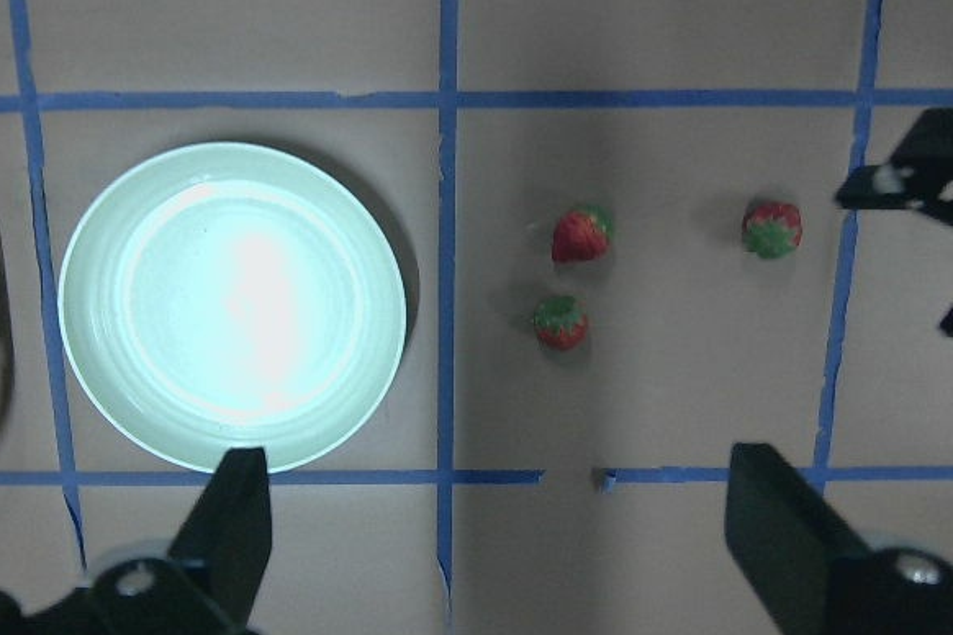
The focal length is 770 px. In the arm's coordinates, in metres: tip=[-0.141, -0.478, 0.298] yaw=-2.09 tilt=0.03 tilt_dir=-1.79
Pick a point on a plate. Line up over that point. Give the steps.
Plate: pixel (230, 288)
Spot straight below the gripper: (459, 247)
Error right in the picture ≈ -0.137 m
Error up in the picture ≈ -0.021 m
Picture right, in the arm's axes = (cos(yaw), sin(yaw)) = (cos(-2.09), sin(-2.09)) = (-0.496, -0.868)
Picture up, in the arm's axes = (-sin(yaw), cos(yaw)) = (0.868, -0.496)
Move = error right × picture right + error up × picture up = -0.137 × (-0.496, -0.868) + (-0.021) × (0.868, -0.496) = (0.050, 0.129) m
Target = tip + move = (-0.141, -0.478) + (0.050, 0.129) = (-0.091, -0.349) m
Length of the move = √(0.050² + 0.129²) = 0.138 m
Lined up before moving (within 0.02 m)? 0.138 ≥ 0.02, so no
